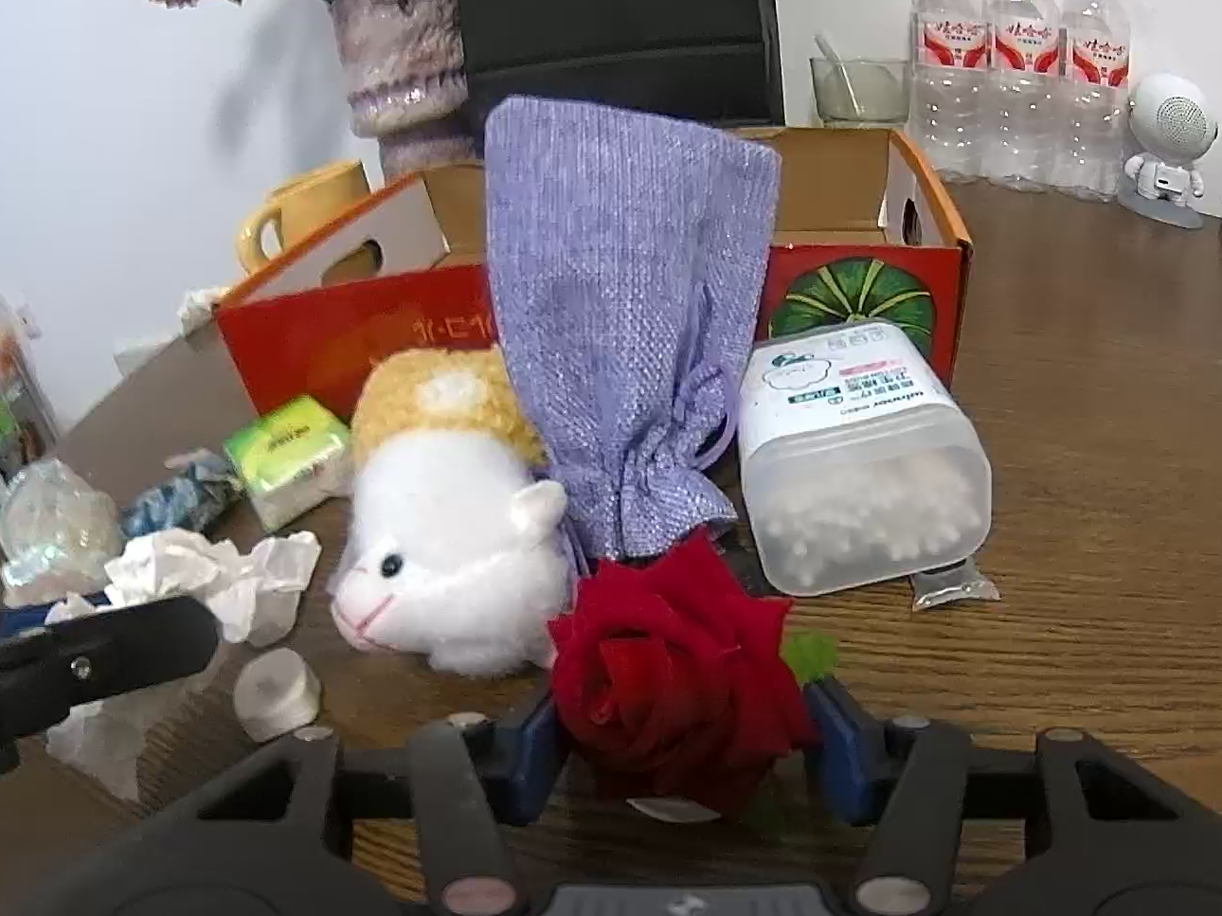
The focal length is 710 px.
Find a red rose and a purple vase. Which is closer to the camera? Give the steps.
Red rose: at (674, 689), depth ≈ 11.7 cm
Purple vase: at (395, 29), depth ≈ 46.4 cm
Comparison: 11.7 < 46.4
Answer: red rose
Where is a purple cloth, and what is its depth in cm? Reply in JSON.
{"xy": [627, 226], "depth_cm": 18.2}
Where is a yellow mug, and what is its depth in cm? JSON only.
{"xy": [316, 196], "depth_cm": 49.8}
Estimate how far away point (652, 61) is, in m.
0.462
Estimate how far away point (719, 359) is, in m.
0.212
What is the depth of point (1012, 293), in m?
0.349
